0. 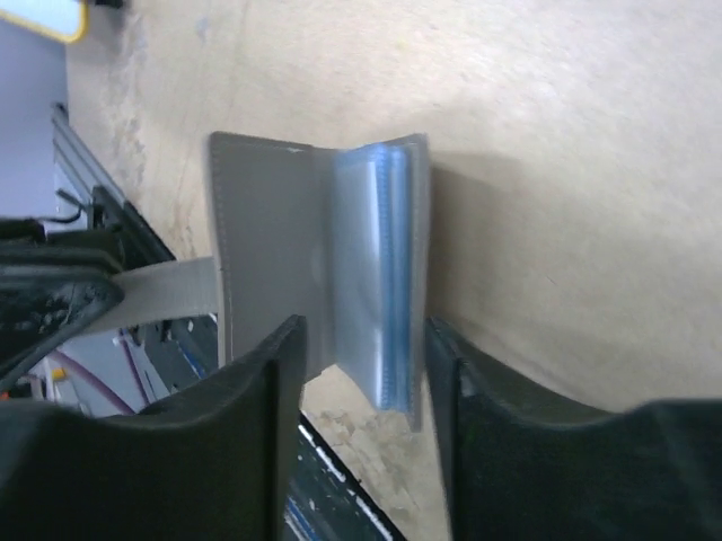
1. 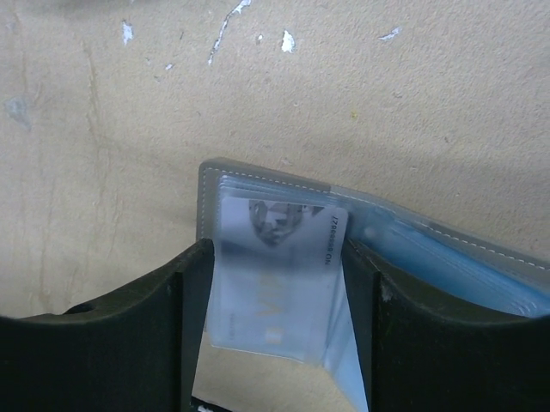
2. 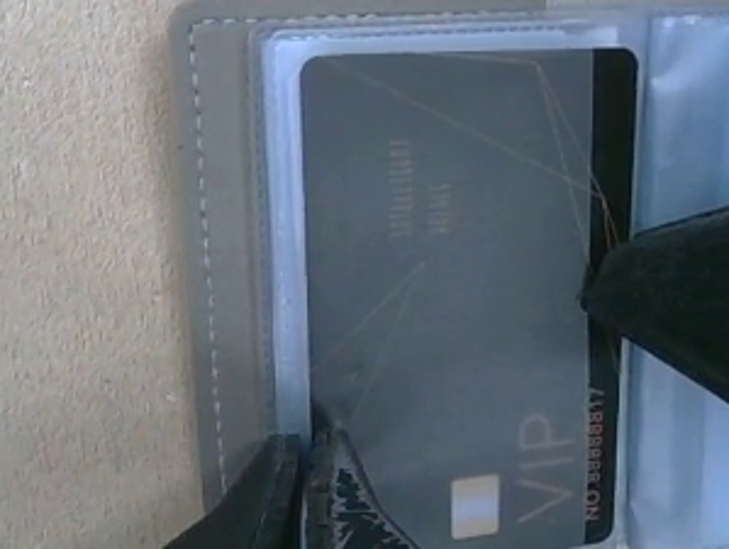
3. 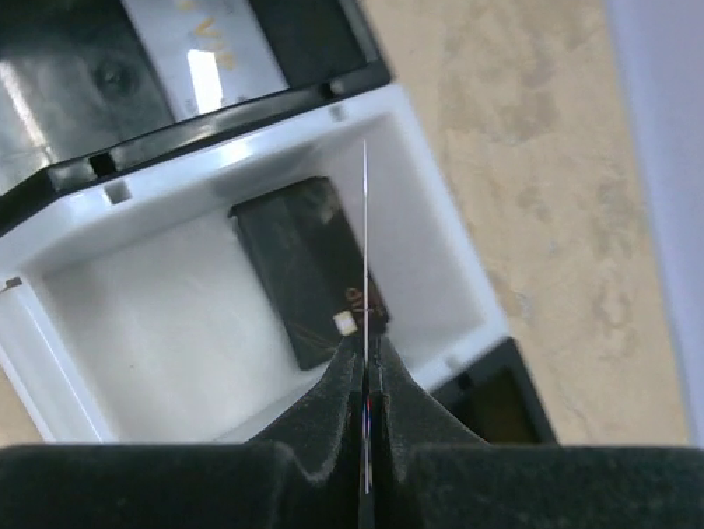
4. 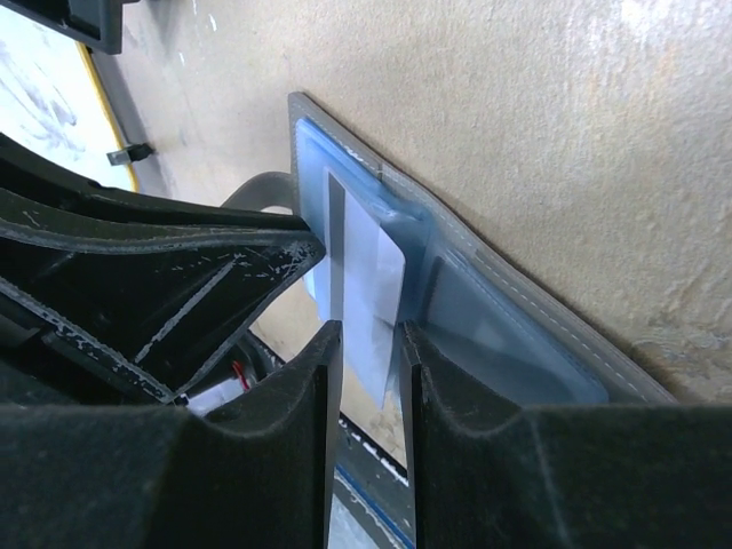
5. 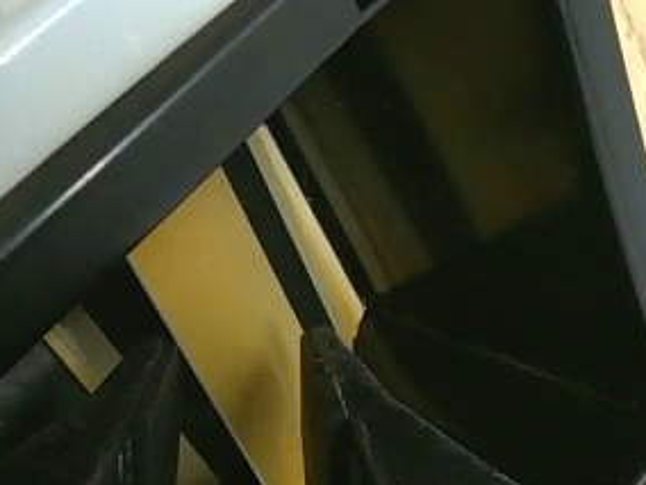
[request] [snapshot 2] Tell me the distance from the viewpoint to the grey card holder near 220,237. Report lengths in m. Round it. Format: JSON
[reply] {"value_m": 0.15}
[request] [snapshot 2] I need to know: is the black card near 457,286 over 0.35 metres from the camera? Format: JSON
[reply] {"value": false}
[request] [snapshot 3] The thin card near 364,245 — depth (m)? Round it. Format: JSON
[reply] {"value_m": 0.29}
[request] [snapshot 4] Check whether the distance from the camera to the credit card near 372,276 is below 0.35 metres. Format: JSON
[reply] {"value": true}
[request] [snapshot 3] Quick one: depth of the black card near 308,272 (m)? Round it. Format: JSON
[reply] {"value_m": 0.28}
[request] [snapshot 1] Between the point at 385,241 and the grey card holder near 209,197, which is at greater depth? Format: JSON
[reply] {"value": "grey card holder near 209,197"}
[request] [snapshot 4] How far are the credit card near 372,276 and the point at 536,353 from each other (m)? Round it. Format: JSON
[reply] {"value_m": 0.06}
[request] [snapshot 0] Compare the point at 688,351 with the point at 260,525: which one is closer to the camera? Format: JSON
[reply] {"value": "point at 260,525"}
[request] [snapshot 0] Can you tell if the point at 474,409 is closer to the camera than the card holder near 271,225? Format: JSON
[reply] {"value": true}
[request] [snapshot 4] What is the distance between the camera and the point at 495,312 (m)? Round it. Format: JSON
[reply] {"value_m": 0.12}
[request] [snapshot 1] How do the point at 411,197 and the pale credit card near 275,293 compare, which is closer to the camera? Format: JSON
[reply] {"value": "point at 411,197"}
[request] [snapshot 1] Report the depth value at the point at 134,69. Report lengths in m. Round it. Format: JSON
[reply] {"value_m": 0.15}
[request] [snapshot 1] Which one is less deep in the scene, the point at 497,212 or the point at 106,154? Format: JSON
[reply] {"value": "point at 497,212"}
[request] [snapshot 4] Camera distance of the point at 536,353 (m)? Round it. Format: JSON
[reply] {"value_m": 0.11}
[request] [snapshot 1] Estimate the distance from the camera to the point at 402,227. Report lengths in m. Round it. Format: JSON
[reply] {"value_m": 0.13}
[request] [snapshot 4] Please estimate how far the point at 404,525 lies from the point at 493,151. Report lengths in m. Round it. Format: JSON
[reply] {"value_m": 0.24}
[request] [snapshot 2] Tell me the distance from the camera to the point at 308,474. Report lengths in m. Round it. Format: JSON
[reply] {"value_m": 0.12}
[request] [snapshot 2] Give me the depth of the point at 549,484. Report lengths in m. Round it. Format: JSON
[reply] {"value_m": 0.16}
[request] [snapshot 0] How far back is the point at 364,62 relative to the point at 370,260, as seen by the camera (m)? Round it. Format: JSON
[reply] {"value_m": 0.04}
